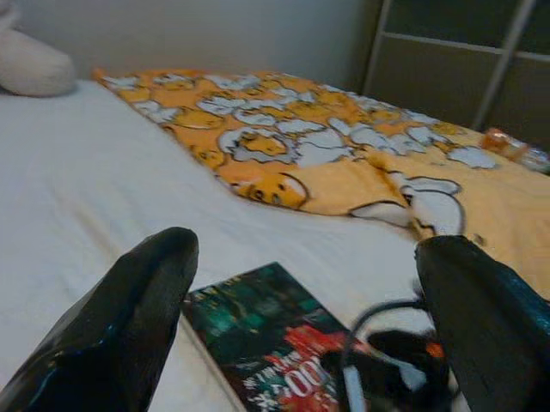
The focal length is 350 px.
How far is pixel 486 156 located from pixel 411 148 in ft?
0.66

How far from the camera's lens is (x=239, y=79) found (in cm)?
125.3

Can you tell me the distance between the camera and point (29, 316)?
13.48 inches

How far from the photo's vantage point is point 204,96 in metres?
1.01

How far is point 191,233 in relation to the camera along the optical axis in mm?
100

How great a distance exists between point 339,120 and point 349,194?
0.44m

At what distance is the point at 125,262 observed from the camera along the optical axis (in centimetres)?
7.6

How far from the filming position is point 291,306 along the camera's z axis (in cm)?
38.2

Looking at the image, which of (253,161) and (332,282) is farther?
(253,161)

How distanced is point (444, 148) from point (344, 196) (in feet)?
1.48

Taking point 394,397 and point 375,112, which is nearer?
point 394,397

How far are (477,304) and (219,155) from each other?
64.9 centimetres

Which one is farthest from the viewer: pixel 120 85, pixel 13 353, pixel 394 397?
pixel 120 85

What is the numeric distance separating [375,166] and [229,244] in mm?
321

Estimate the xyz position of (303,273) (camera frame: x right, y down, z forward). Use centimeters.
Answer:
(3.1, 8.2, 44.1)

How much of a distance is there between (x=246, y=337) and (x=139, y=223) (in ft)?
0.81

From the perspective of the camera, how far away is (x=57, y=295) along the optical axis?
14.52 inches

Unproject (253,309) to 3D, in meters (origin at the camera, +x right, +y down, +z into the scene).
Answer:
(-0.027, 0.106, 0.368)

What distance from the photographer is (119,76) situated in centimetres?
109.8

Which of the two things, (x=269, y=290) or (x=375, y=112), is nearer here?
(x=269, y=290)

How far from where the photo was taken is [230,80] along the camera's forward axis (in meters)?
1.22

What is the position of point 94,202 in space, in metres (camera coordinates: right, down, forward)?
(-0.275, -0.009, 0.522)

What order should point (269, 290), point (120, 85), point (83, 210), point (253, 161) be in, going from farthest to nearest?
point (120, 85) > point (253, 161) > point (83, 210) > point (269, 290)
